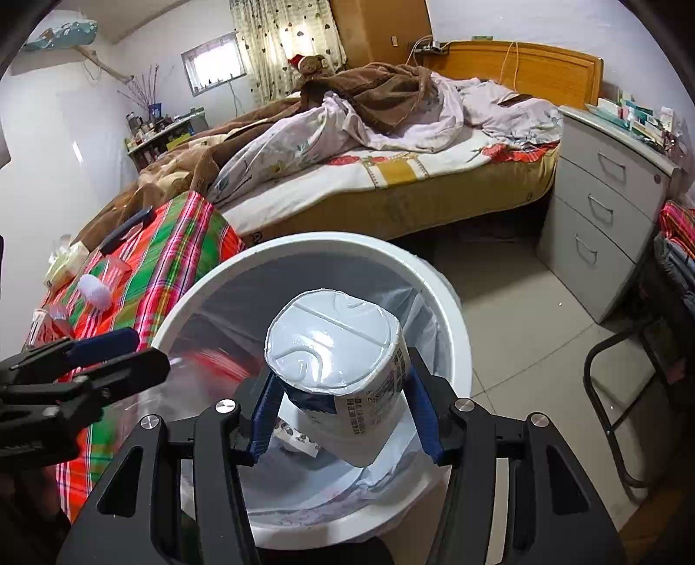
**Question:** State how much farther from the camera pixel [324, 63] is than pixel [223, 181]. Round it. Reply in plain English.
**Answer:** How much farther pixel [324, 63] is than pixel [223, 181] from the camera: 1.25 meters.

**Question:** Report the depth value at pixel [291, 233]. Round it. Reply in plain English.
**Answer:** The image puts pixel [291, 233] at a depth of 0.61 meters.

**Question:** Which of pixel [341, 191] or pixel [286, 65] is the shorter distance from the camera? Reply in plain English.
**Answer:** Measured from the camera, the closer of pixel [341, 191] and pixel [286, 65] is pixel [341, 191].

